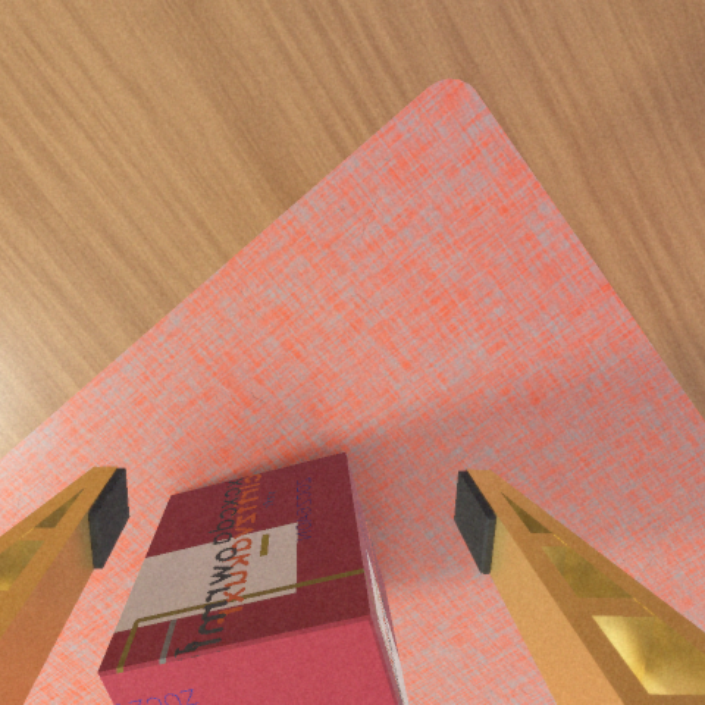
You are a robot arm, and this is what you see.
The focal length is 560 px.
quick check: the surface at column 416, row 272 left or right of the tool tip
Right.

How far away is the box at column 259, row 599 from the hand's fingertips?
About 2.2 inches.

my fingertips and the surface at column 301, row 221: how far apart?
About 4.2 inches.

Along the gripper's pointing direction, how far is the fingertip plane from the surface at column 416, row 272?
About 3.7 inches.

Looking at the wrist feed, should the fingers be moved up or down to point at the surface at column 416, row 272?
Up.

